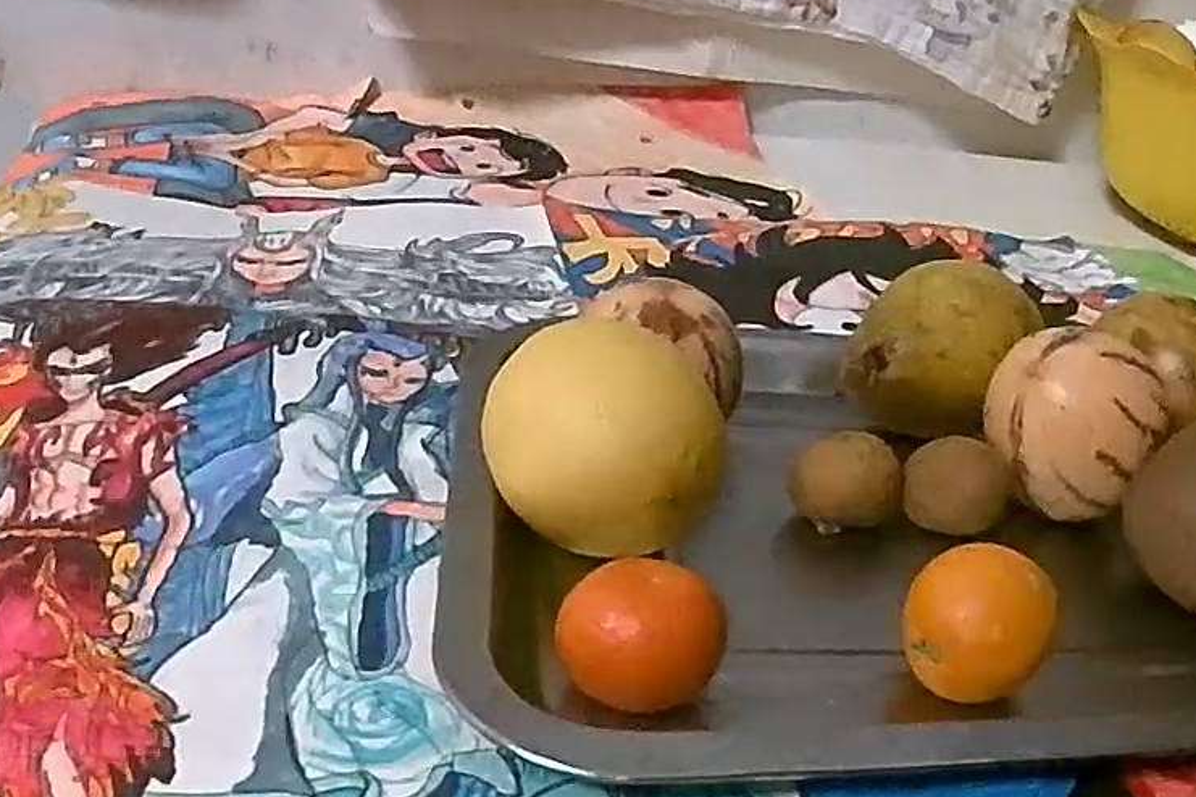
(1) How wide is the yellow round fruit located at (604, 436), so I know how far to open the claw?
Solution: 2.3 inches
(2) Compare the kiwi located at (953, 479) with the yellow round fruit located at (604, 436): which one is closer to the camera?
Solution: the yellow round fruit
